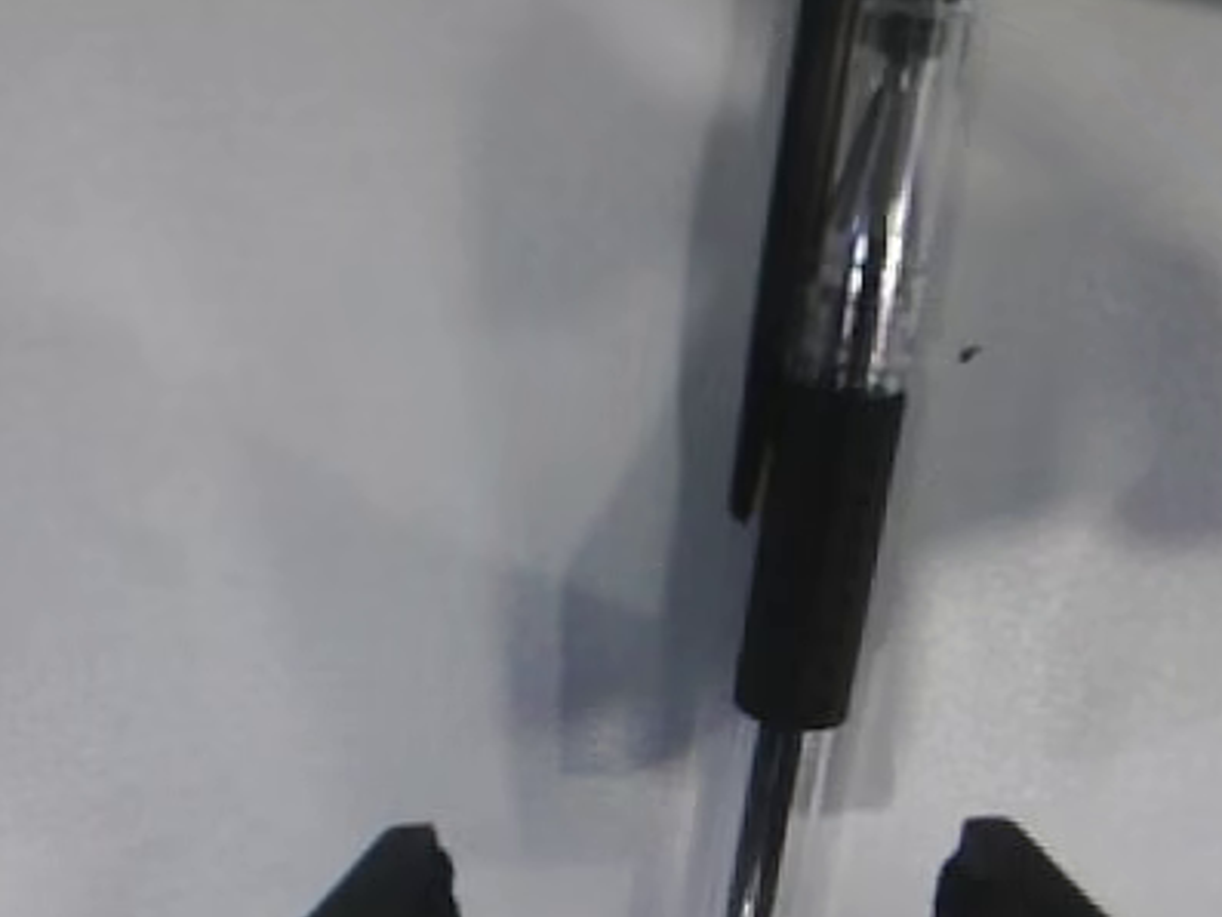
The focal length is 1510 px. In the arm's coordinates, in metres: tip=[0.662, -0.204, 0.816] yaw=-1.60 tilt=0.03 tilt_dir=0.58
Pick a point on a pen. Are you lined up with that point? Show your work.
Pen: at (817, 580)
Spot straight below the gripper: (686, 734)
Offset right in the picture: about 0.011 m
Offset up in the picture: about 0.017 m
Picture right, in the arm's axes = (cos(yaw), sin(yaw)) = (cos(-1.60), sin(-1.60)) = (-0.029, -1.000)
Picture up, in the arm's axes = (-sin(yaw), cos(yaw)) = (1.000, -0.029)
Move = offset right * picture right + offset up * picture up = 0.011 * (-0.029, -1.000) + 0.017 * (1.000, -0.029) = (0.017, -0.011) m
Goal = tip + move = (0.662, -0.204) + (0.017, -0.011) = (0.679, -0.215) m
Distance to move = sqrt(0.017^2 + (-0.011)^2) = 0.02025 m
Lined up (within 0.02 m)? 0.02025 >= 0.02, so no
